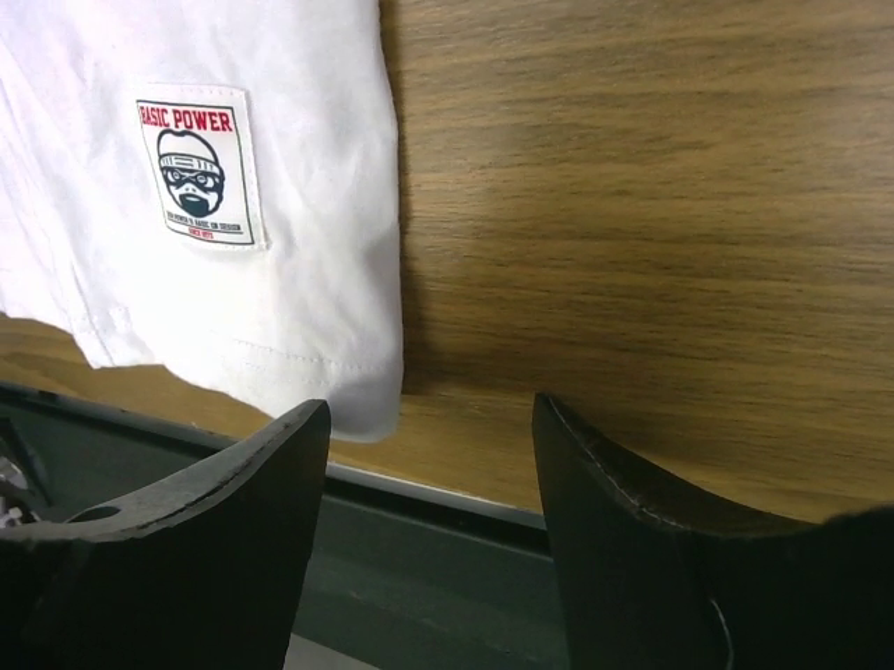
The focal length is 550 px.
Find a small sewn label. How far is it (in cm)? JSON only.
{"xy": [197, 136], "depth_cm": 13.9}
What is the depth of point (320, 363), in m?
0.158
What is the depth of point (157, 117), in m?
0.142
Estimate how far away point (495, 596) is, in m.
0.206
